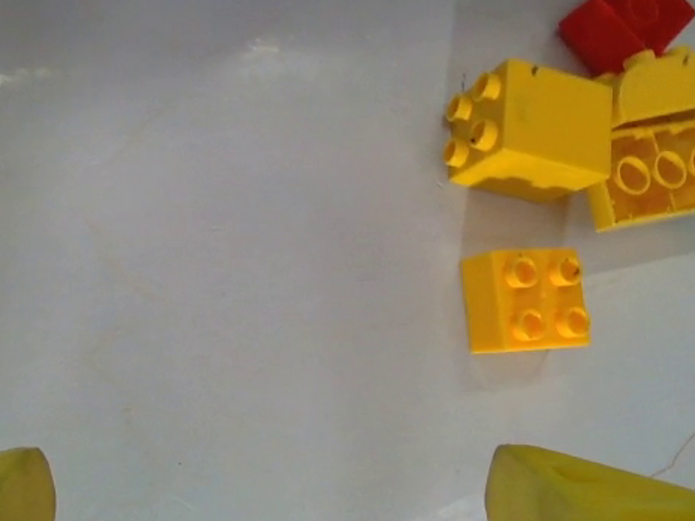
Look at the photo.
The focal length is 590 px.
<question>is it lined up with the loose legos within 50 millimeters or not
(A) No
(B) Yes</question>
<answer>(A) No</answer>
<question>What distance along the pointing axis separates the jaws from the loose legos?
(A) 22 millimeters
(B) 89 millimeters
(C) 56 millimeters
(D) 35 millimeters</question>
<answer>(B) 89 millimeters</answer>
